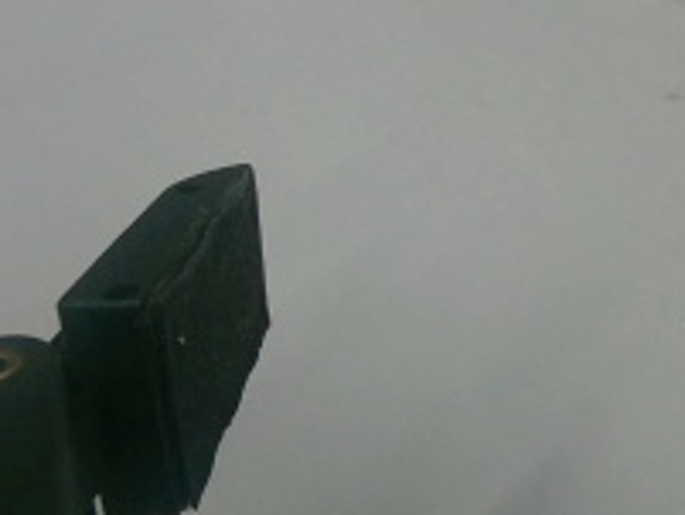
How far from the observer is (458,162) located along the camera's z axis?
21.6cm

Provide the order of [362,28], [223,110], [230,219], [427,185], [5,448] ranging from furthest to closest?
[362,28], [223,110], [427,185], [230,219], [5,448]

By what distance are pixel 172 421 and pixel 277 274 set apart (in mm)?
114

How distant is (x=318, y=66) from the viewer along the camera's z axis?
24.8cm

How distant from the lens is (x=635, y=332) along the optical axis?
175 mm

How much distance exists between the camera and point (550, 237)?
19.6 centimetres

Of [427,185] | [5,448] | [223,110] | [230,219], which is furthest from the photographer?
[223,110]

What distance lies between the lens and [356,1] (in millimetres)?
272

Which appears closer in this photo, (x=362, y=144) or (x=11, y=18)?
(x=362, y=144)

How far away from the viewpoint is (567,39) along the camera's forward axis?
254 mm

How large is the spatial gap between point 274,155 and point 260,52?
51mm

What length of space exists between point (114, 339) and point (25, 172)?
163mm

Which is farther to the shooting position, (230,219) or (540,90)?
(540,90)

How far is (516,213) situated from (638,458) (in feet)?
0.248

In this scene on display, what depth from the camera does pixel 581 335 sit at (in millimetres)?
175

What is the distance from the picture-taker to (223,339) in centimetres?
9.2

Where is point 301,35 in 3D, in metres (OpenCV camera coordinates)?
(-0.013, -0.077, 0.259)

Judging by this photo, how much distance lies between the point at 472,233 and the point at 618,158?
0.183 ft

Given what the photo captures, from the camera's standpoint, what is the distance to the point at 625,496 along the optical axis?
14.9 cm

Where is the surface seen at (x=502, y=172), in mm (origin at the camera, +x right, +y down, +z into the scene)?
(47, -25, 212)

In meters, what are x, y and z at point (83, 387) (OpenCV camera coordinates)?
(-0.026, 0.013, 0.079)

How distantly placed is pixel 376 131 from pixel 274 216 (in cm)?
4.5
